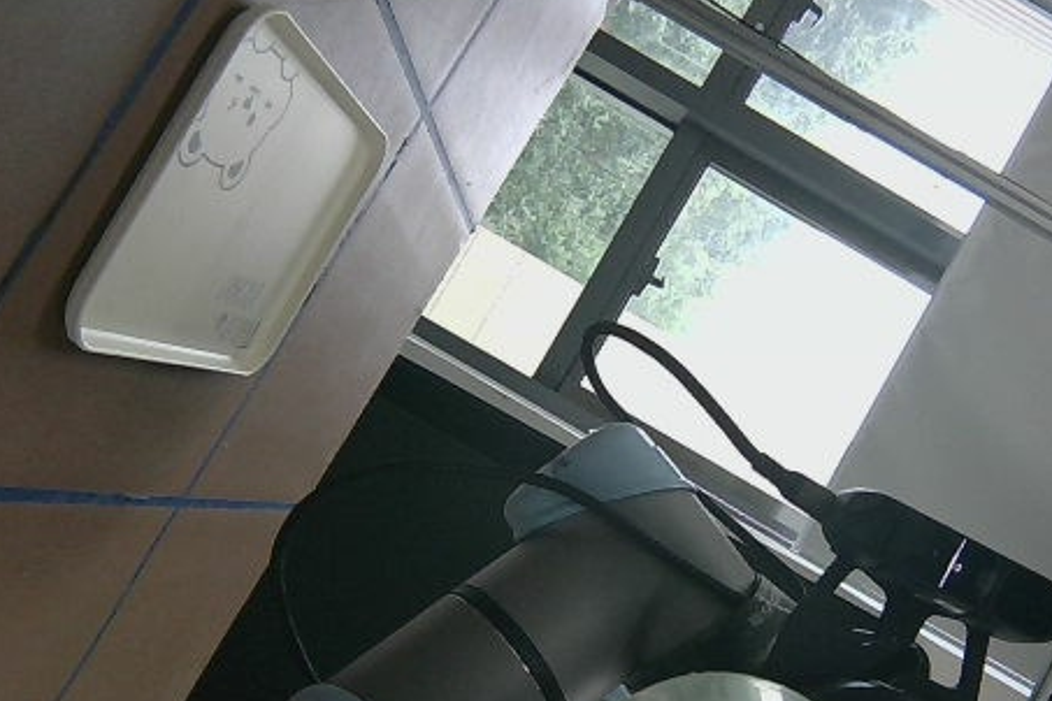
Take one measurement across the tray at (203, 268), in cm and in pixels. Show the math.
True span ≈ 22.4 cm
Edge pixels: (149, 358), (326, 61)
Span in pixels = sqrt((326 - 149)^2 + (358 - 61)^2) = 346 px
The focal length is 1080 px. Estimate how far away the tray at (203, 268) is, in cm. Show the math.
Distance from the camera = focal length * true span / span in pixels = 1080 * 22.4 / 346 = 69.9 cm
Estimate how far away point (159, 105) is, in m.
0.565
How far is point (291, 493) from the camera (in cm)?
122.2
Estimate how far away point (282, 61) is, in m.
0.658
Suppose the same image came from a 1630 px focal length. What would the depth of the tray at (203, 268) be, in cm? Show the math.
Distance from the camera = focal length * true span / span in pixels = 1630 * 22.4 / 346 = 105.5 cm
